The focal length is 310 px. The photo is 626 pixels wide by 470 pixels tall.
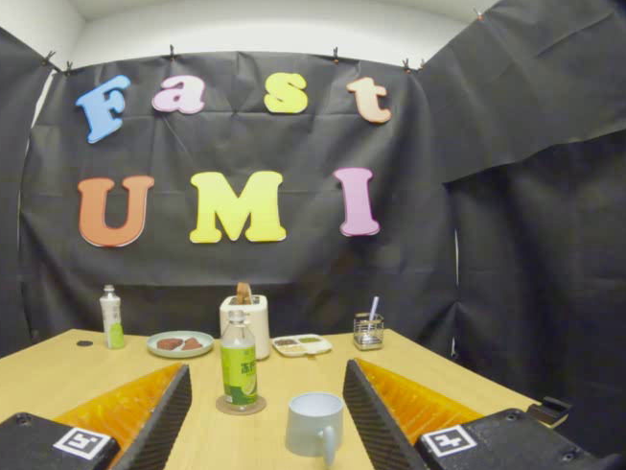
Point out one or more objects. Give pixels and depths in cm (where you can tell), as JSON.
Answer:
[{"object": "pale grey cup", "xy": [313, 424], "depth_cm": 32.2}, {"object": "divided tray", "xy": [302, 344], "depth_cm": 84.5}, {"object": "wire cup", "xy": [368, 330]}, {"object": "white holder", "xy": [252, 311], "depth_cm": 75.3}, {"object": "wooden table", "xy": [22, 385]}, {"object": "clear bottle", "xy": [239, 363]}]

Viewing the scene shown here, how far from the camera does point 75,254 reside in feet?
2.979

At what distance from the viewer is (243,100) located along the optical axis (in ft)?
3.843

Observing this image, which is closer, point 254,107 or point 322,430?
point 322,430

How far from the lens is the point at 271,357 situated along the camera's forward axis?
0.782 meters

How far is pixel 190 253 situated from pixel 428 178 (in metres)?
1.023

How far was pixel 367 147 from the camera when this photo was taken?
1.244 meters

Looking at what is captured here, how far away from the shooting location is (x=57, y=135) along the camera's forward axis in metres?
0.914

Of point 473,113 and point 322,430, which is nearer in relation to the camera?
point 322,430

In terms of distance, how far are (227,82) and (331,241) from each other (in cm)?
90.4

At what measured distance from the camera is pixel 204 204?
108.1cm

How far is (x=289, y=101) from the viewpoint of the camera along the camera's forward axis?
1.219 m

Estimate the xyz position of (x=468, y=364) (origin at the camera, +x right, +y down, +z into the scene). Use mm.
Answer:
(663, 592, 1050)

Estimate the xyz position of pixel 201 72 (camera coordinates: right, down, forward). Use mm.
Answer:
(-473, -857, 1152)

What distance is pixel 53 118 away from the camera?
2.959 feet

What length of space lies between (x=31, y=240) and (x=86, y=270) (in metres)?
0.308

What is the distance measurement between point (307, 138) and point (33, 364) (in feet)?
4.272
